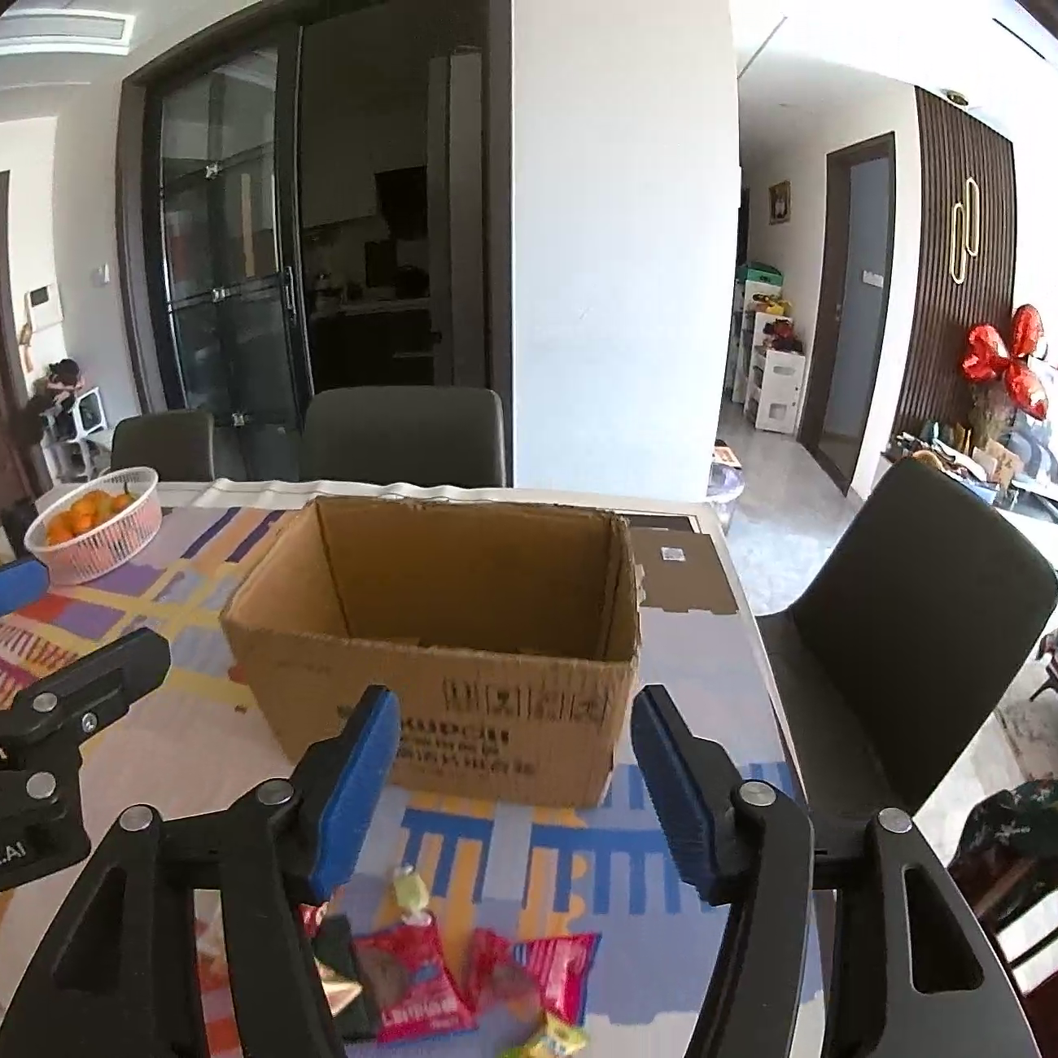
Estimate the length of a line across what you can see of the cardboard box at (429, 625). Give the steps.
Real size ~ 20.2 cm
Edges: (413, 788), (442, 502)
Size in the image = sqrt((442 - 413)**2 + (788 - 502)**2) = 287 px
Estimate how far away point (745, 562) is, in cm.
187.3
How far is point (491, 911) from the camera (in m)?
0.251
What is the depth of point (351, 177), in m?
2.646
